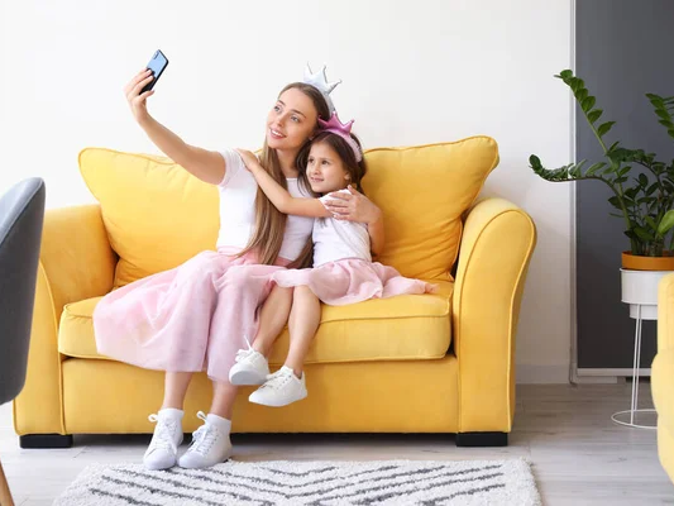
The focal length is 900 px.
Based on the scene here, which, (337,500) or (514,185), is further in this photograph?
(514,185)

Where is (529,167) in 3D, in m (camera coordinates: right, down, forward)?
(0.67, -0.30, 3.15)

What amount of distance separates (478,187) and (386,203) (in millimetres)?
301

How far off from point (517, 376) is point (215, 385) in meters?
1.29

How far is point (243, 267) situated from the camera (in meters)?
2.45

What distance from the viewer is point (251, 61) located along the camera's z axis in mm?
3214

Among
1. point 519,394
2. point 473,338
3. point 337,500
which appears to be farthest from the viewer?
point 519,394

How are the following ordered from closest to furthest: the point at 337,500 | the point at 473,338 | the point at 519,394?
the point at 337,500, the point at 473,338, the point at 519,394

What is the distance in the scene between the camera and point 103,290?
2802 mm

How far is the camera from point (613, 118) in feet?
10.2

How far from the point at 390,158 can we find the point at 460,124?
15.7 inches

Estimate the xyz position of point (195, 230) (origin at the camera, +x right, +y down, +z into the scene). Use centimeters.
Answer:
(-46, -7, 289)

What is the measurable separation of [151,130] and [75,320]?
0.55 metres

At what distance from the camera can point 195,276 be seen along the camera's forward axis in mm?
2376

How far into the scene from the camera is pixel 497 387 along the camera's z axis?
2.40 metres

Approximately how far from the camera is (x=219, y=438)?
2.30 meters

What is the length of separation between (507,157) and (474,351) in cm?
101

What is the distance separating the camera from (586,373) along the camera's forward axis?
10.4 feet

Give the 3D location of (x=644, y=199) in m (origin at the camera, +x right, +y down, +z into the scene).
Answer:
(0.95, -0.17, 2.78)

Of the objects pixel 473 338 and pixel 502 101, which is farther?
pixel 502 101

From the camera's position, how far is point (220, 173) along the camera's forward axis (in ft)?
8.86

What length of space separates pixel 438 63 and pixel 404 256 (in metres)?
0.76

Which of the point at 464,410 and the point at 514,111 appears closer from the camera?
the point at 464,410
